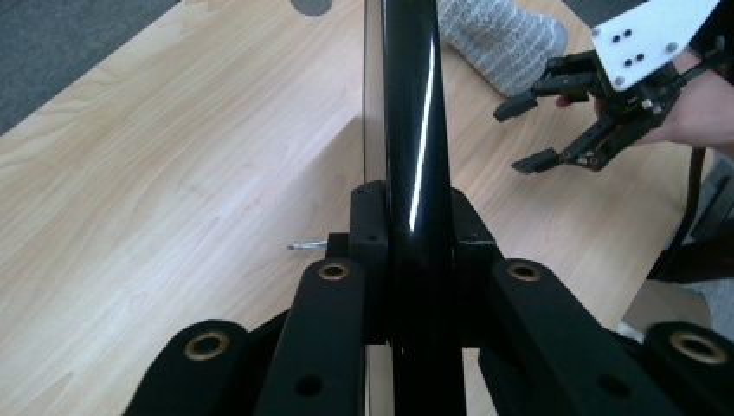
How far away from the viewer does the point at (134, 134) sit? Around 360 millimeters.
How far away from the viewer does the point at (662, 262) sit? Around 477 millimeters.
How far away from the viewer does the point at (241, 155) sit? Around 378 millimeters.
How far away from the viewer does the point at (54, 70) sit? Around 960 millimeters.
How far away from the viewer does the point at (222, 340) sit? Around 60 millimeters.
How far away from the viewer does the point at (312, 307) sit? Around 65 millimeters.
